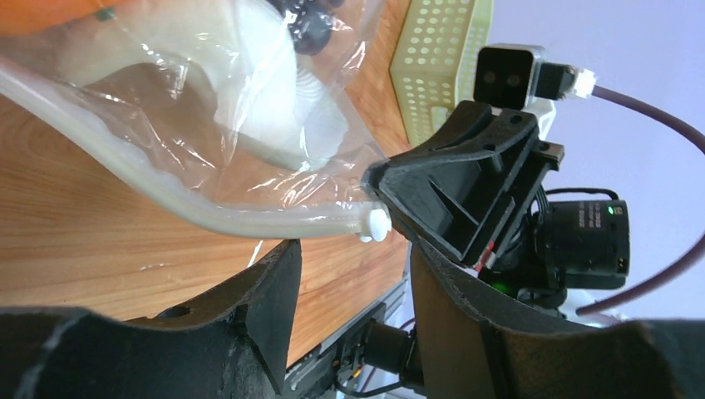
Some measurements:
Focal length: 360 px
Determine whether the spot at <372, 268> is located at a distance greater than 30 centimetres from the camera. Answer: yep
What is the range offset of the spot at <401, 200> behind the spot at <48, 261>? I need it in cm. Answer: 4.8 centimetres
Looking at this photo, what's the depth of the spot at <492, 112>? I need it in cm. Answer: 25.5 centimetres
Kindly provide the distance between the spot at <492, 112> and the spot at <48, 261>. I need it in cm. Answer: 25.7 centimetres
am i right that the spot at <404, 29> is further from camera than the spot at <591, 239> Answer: yep
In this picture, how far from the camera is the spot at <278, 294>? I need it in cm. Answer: 10.1 centimetres
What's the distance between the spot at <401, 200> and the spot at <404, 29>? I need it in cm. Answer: 33.7 centimetres
